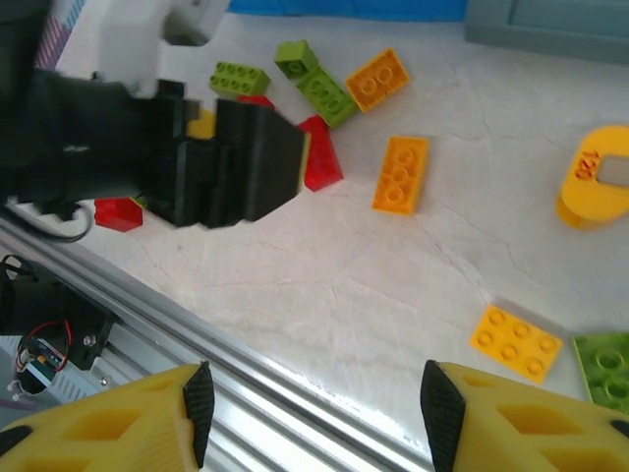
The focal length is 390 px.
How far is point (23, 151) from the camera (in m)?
0.14
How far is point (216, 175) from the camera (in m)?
0.18
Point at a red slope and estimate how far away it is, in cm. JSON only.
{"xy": [319, 162], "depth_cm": 34.2}
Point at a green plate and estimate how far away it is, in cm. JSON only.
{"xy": [607, 364], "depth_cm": 22.7}
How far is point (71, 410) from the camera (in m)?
0.07
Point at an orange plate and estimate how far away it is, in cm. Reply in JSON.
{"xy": [515, 342], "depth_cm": 24.9}
